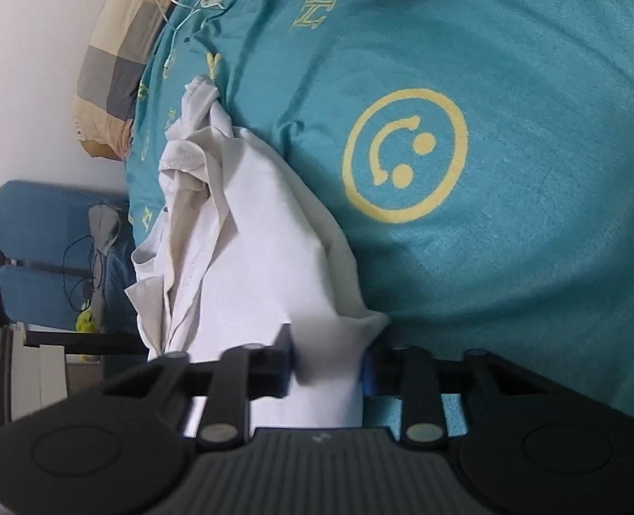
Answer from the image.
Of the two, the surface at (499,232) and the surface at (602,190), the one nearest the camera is the surface at (602,190).
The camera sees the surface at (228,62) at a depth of 35.7 centimeters.
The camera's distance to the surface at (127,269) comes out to 102.2 centimeters.
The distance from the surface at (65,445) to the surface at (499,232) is 14.5 centimeters.
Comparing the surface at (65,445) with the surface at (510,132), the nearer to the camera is the surface at (65,445).
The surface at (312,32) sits 25.4 centimeters from the camera.
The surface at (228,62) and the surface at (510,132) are 34.5 centimeters apart.
